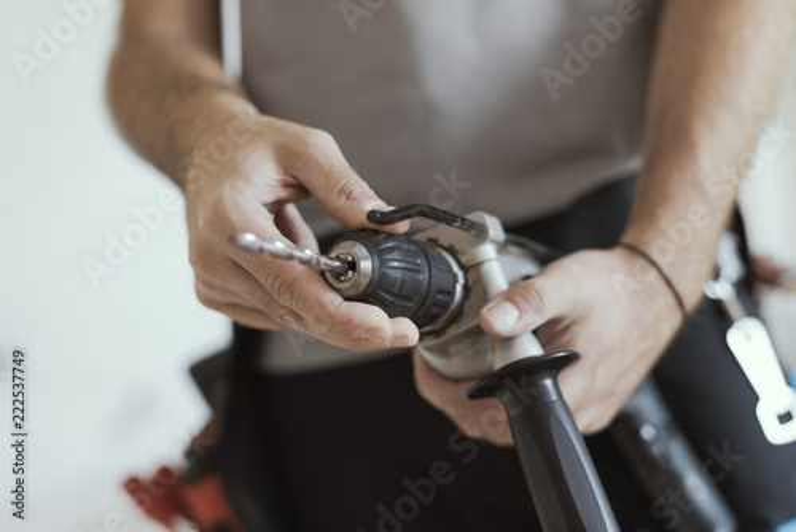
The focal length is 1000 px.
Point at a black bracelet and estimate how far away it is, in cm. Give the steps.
Location: (659, 273)
Edge pixels: (626, 242), (686, 317)
Apparent size = sqrt((686 - 626)**2 + (317 - 242)**2) = 96 px
Actual size ~ 5.4 cm
Distance = focal length * actual size / apparent size = 1000 * 5.4 / 96 = 56.2 cm
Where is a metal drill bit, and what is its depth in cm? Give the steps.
Location: (287, 252)
Edge pixels: (226, 238), (349, 269)
Apparent size = sqrt((349 - 226)**2 + (269 - 238)**2) = 127 px
Actual size ~ 4.8 cm
Distance = focal length * actual size / apparent size = 1000 * 4.8 / 127 = 37.8 cm
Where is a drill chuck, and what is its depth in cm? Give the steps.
Location: (398, 276)
Edge pixels: (330, 250), (460, 300)
Apparent size = sqrt((460 - 330)**2 + (300 - 250)**2) = 139 px
Actual size ~ 6.0 cm
Distance = focal length * actual size / apparent size = 1000 * 6.0 / 139 = 43.2 cm
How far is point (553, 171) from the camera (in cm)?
61.7
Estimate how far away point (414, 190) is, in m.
0.602
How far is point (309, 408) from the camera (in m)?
0.684
